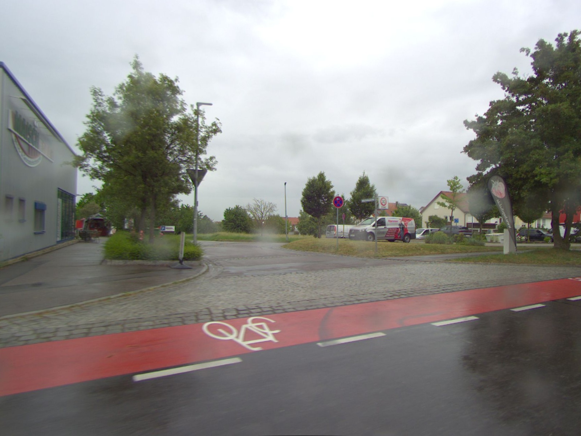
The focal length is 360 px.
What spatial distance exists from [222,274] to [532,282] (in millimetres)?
7968

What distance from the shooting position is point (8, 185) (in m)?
12.6

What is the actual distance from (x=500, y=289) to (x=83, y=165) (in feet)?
43.6

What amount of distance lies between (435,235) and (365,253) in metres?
8.22

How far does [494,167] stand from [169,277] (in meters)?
14.1

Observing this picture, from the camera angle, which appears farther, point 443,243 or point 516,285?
point 443,243

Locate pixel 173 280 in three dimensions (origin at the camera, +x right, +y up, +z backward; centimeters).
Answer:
(-279, -144, -868)

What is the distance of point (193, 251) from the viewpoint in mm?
13111

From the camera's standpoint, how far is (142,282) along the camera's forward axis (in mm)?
8148

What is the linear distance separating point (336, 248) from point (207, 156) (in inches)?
309

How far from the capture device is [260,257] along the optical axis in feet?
48.2

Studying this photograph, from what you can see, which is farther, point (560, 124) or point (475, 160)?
point (475, 160)

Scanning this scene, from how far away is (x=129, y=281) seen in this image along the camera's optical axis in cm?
826

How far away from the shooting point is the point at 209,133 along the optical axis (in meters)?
13.8

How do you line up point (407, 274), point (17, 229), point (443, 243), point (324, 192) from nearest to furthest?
1. point (407, 274)
2. point (17, 229)
3. point (443, 243)
4. point (324, 192)

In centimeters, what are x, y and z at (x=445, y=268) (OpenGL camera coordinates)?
(469, -148, -1066)

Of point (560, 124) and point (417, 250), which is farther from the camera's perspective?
point (417, 250)

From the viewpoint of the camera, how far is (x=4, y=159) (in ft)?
39.8

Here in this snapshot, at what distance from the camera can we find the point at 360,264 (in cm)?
1203

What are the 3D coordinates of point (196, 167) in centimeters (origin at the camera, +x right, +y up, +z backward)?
(-374, 195, -1447)

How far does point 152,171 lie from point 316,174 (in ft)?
57.2

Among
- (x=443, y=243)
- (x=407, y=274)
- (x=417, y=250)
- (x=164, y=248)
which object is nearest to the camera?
(x=407, y=274)

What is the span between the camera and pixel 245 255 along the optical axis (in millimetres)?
16158
